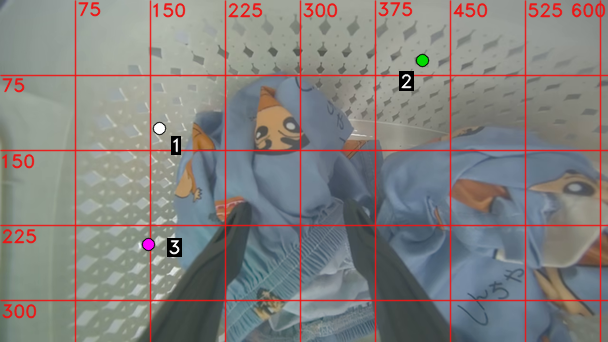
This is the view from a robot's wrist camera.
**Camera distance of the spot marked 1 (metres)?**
0.132

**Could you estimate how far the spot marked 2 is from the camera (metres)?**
0.099

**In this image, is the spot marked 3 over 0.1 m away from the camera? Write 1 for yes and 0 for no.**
1

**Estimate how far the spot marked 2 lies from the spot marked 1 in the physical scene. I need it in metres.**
0.139

